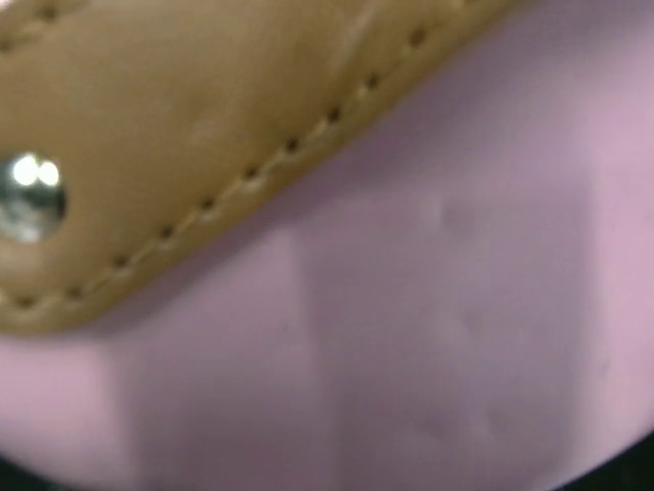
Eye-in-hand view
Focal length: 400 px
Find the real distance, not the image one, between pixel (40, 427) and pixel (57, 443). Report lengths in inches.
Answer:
0.2 inches
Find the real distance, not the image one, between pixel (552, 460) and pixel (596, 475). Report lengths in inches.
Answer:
0.3 inches
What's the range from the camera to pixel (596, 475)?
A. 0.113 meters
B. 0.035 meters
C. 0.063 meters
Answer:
C
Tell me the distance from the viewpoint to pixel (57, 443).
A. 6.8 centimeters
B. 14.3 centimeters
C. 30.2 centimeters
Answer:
A
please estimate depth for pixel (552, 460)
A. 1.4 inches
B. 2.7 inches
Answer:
B
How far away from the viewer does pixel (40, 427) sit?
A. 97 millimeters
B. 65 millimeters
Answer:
B
